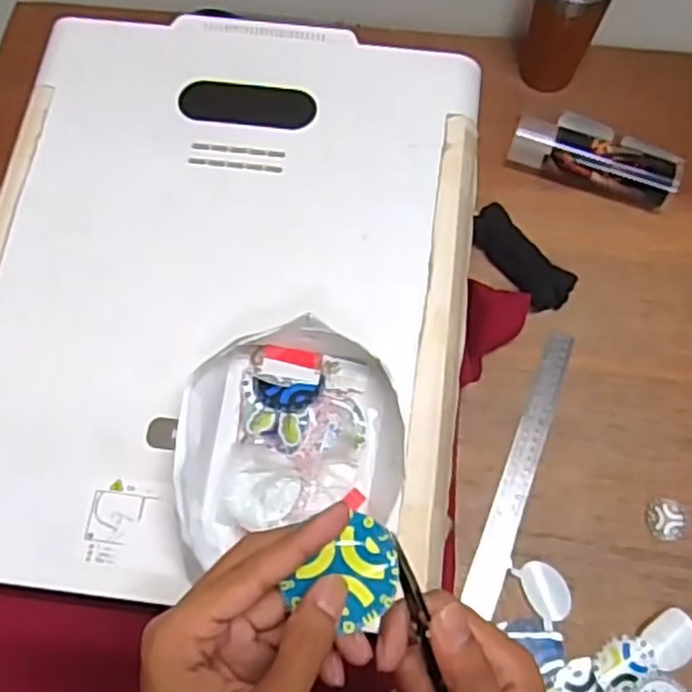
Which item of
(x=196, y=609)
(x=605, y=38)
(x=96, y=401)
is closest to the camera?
(x=196, y=609)

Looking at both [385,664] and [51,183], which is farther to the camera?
[51,183]

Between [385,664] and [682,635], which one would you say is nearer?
[385,664]

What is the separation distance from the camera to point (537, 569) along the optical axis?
0.679 meters

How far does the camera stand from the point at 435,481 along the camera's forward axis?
559 mm

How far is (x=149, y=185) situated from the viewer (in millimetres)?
640

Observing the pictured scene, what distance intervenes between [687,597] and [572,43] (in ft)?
1.895

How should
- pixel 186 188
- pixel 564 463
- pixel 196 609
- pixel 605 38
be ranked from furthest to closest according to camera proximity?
pixel 605 38 > pixel 564 463 > pixel 186 188 > pixel 196 609

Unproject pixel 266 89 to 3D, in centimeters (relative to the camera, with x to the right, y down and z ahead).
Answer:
(-7.2, -23.3, 67.4)

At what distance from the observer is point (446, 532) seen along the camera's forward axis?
568 millimetres

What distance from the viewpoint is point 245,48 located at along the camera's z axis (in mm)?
688

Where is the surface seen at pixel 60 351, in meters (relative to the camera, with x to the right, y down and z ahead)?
(-0.226, 0.004, 0.586)

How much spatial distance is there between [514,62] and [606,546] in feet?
1.856

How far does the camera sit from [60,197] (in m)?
0.636

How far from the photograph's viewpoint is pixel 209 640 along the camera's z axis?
31.2 cm

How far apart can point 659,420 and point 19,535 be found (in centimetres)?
58.5

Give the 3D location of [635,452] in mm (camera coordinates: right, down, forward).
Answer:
(284, 105, 729)

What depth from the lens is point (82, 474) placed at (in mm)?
556

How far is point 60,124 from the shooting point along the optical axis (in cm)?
66.1

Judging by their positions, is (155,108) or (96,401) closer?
(96,401)

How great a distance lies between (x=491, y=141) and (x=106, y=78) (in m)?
0.432

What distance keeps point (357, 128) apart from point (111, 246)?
9.26 inches

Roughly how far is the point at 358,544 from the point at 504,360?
0.473m
